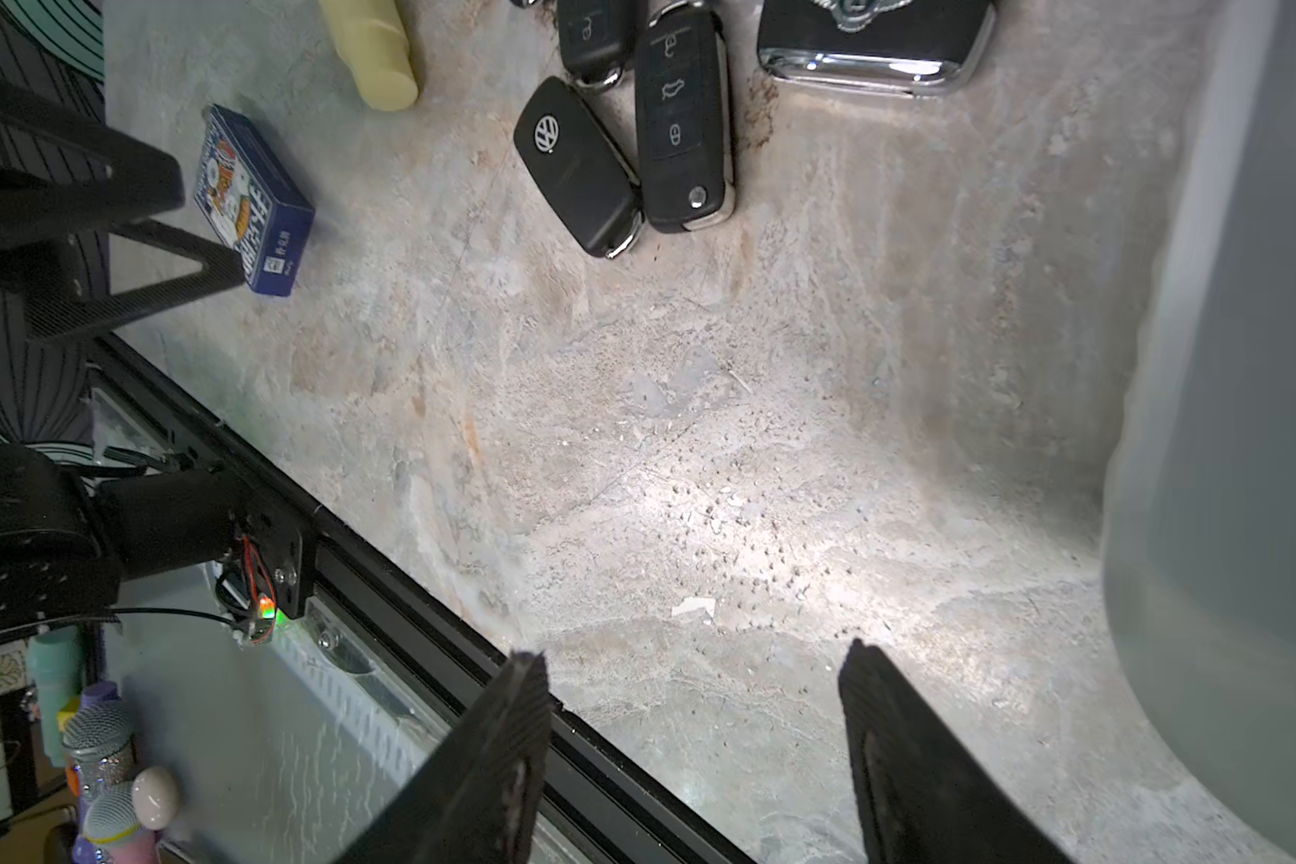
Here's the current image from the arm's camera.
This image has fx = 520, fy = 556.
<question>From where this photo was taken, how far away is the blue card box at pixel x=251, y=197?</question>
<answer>Looks like 308 mm.</answer>
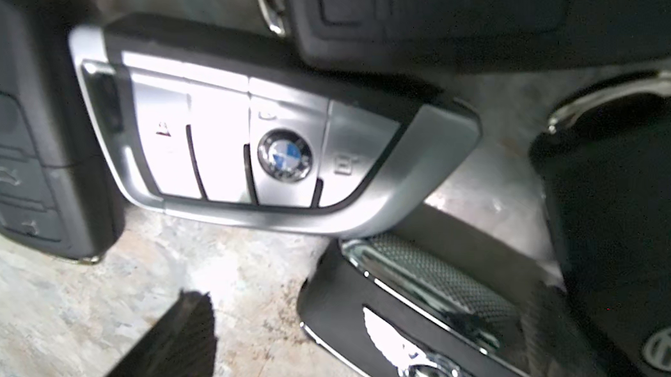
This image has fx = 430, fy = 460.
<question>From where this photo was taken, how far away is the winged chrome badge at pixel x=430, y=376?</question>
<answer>Looks like 99 mm.</answer>
